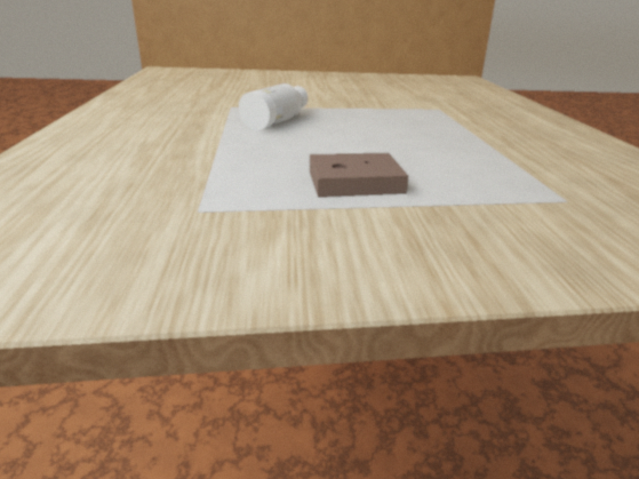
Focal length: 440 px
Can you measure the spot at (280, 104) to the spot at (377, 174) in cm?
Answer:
22.0 centimeters
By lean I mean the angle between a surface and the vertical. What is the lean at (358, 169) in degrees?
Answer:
90 degrees
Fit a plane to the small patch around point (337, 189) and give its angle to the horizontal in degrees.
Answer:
90 degrees
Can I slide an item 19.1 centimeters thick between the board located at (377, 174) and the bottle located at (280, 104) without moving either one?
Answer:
No
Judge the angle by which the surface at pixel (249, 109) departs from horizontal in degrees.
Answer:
90 degrees
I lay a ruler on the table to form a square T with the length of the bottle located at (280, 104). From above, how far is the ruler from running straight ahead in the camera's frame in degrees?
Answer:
60 degrees
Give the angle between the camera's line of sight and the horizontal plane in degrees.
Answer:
30 degrees
